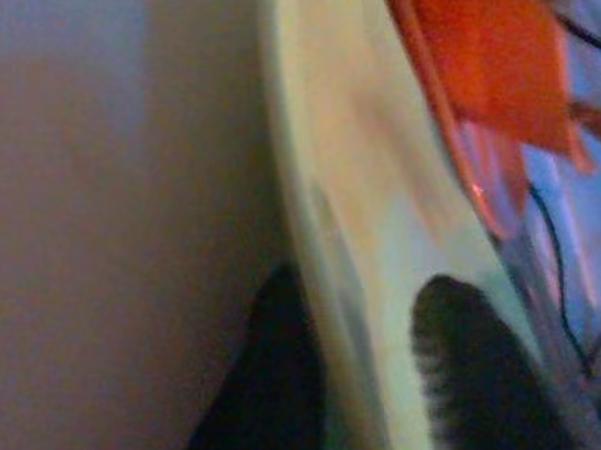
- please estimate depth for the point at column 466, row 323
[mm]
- It's 80 millimetres away.
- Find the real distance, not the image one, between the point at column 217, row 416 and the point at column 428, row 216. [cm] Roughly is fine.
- roughly 13 centimetres
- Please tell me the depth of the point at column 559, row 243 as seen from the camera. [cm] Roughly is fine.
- Its depth is about 51 centimetres.
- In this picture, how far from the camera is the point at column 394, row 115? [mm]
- Looks like 185 millimetres.
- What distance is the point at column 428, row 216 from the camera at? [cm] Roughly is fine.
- 19 centimetres or so.
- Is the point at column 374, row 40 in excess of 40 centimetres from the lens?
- No.
